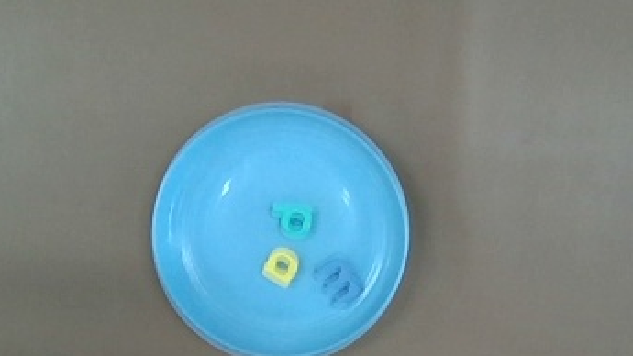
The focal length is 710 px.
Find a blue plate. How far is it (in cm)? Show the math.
Pixel: (276, 177)
Opposite edges: (153, 233), (408, 233)
Apparent span = 408 - 153 = 255 px
Actual span ≈ 19.6 cm
Depth = focal length * actual span / apparent span = 710 * 19.6 / 255 = 54.6 cm
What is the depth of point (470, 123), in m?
0.558
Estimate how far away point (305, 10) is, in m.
0.553
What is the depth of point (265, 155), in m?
0.558
